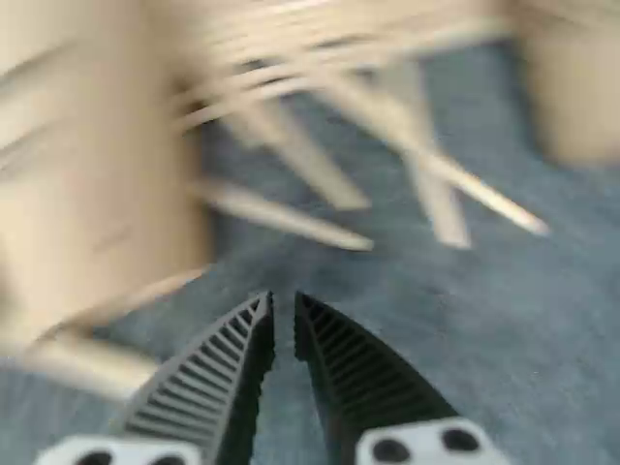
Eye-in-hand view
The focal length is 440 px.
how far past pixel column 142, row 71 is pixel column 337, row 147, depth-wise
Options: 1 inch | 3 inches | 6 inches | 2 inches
2 inches
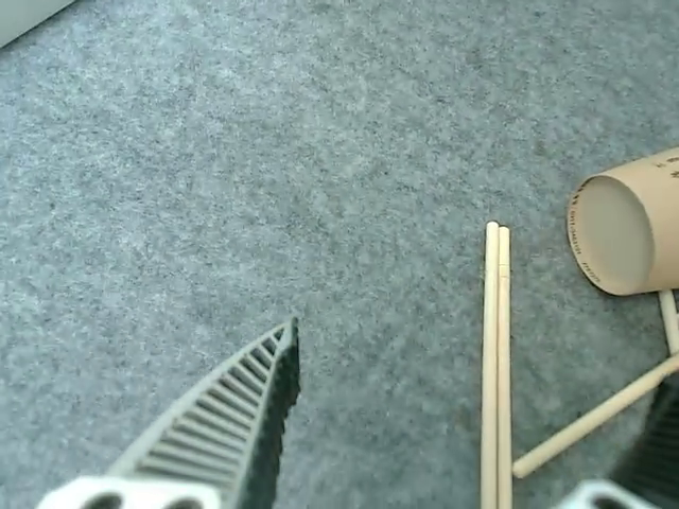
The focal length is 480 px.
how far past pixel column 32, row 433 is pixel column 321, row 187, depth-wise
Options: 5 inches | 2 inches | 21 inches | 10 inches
2 inches
